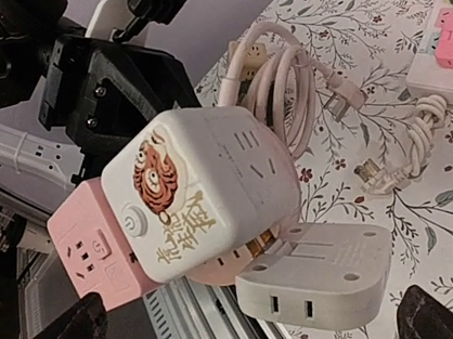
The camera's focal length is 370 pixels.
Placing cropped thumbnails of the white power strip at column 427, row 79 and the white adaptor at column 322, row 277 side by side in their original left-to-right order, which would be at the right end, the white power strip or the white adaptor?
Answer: The white power strip.
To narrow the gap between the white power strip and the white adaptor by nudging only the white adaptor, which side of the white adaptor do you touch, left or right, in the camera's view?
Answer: Left.
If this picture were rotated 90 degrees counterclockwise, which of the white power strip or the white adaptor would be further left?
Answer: The white power strip.
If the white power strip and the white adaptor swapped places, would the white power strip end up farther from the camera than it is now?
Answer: No.
